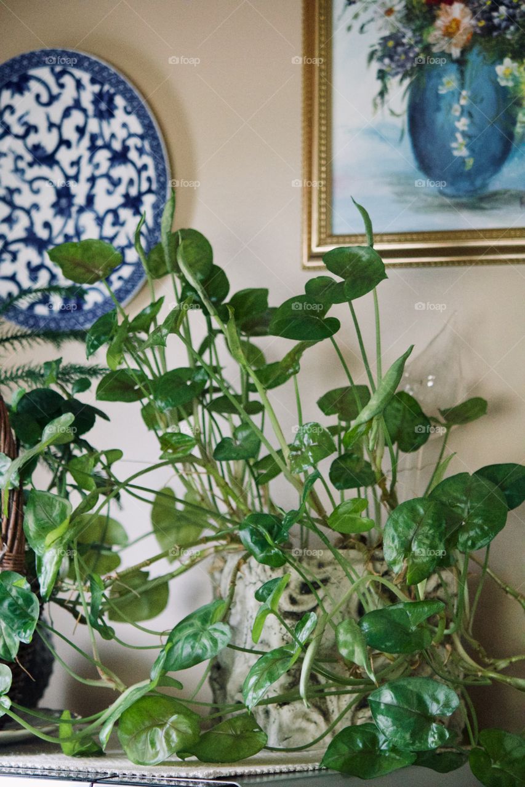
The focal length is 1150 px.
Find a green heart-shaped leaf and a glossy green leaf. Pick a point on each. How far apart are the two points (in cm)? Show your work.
Green heart-shaped leaf: at (364, 753), depth ≈ 85.3 cm
Glossy green leaf: at (47, 534), depth ≈ 91.7 cm
Gap across the image ≈ 29.3 cm
Depth gap = 91.7 - 85.3 = 6.4 cm
Total distance = √(gap across the image² + depth gap²) = √(29.3² + 6.4²) = 30.0 cm
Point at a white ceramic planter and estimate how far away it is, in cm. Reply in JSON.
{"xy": [274, 637], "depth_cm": 97.1}
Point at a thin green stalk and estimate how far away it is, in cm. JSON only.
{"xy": [362, 347], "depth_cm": 99.1}
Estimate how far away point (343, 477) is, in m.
1.00
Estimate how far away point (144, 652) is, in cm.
119.0
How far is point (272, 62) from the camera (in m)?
1.23
